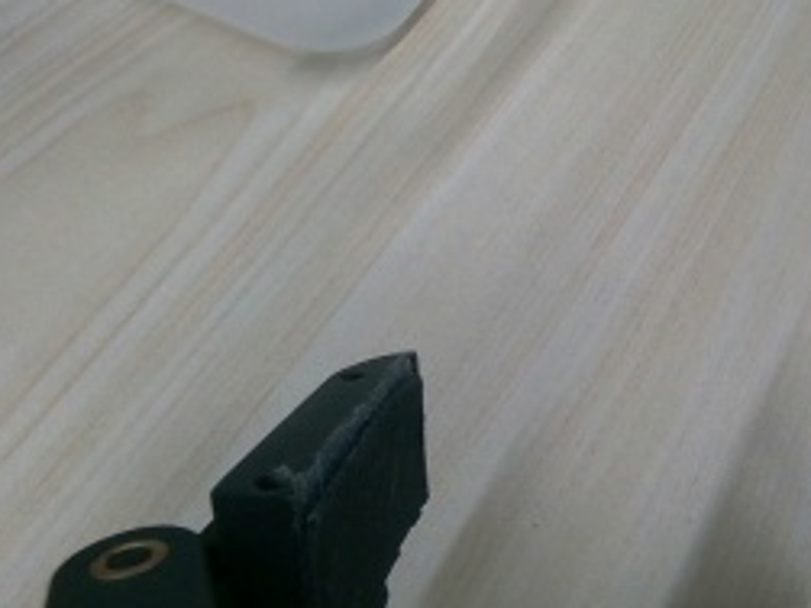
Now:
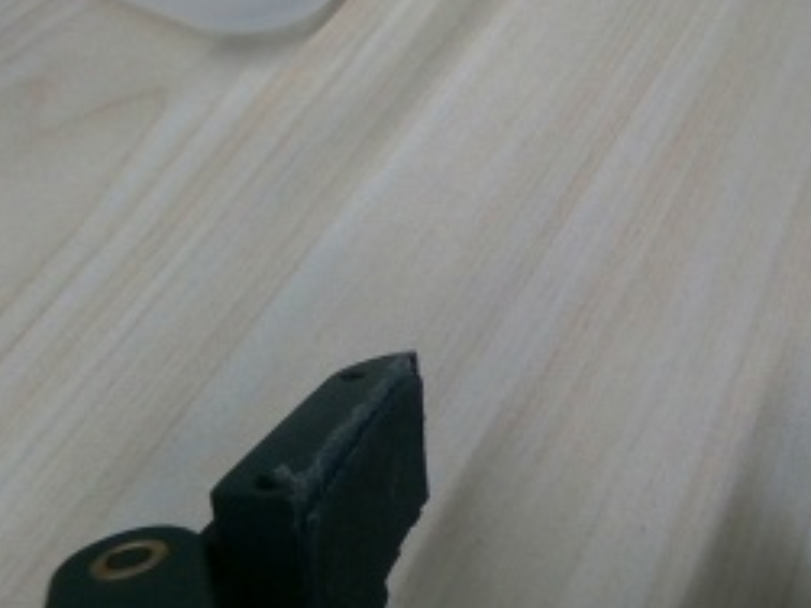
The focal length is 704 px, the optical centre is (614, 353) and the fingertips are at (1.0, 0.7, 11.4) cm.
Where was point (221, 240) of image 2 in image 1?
[302, 241]
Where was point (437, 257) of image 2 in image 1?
[500, 260]
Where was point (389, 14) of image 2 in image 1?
[456, 35]
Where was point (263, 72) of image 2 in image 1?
[341, 88]
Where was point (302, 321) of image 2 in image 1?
[375, 317]
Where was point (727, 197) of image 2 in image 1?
[772, 211]
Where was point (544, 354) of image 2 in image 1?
[598, 353]
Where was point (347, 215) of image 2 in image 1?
[416, 219]
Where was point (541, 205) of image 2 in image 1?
[596, 214]
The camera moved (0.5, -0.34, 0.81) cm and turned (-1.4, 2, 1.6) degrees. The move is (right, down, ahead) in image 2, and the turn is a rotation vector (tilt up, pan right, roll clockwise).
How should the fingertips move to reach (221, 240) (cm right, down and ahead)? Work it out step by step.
Match in image 1: (302, 241)
Lens distortion: small
Corrected for the turn = (302, 241) rotated by (1.4, -2, -1.6) degrees = (267, 231)
Disparity in x = 267 - 221 = 46 px
Pixels from centre = 267 - 614 = -347 px
Depth = (focal length * move right - pixels from centre * move ahead) / disparity = (704 * 0.5 - (-347) * 0.81) / 46 = (352 - (-281.07)) / 46 = 633.07 / 46 = 13.8 cm
Right of the camera = (x - centre x) * depth / focal length = (221 - 614) * 13.8 / 704 = -7.7 cm
Down from the camera = (y - centre y) * depth / focal length = (240 - 353) * 13.8 / 704 = -2.2 cm
From the fingertips = (right, down, depth) - fingertips = (-7.7, -2.2, 13.8) - (1.0, 0.7, 11.4) = (-8.7, -2.9, 2.4) cm
If I closed now, would that point be between the fingertips? no
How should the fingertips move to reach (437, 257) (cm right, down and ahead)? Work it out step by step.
Match in image 1: (500, 260)
Lens distortion: small
Corrected for the turn = (500, 260) rotated by (1.4, -2, -1.6) degrees = (471, 245)
Disparity in x = 471 - 437 = 34 px
Pixels from centre = 471 - 614 = -143 px
Depth = (focal length * move right - pixels from centre * move ahead) / disparity = (704 * 0.5 - (-143) * 0.81) / 34 = (352 - (-115.83)) / 34 = 467.83 / 34 = 13.8 cm
Right of the camera = (x - centre x) * depth / focal length = (437 - 614) * 13.8 / 704 = -3.5 cm
Down from the camera = (y - centre y) * depth / focal length = (257 - 353) * 13.8 / 704 = -1.9 cm
From the fingertips = (right, down, depth) - fingertips = (-3.5, -1.9, 13.8) - (1.0, 0.7, 11.4) = (-4.5, -2.6, 2.4) cm
If I closed now, would that point be between the fingertips? no
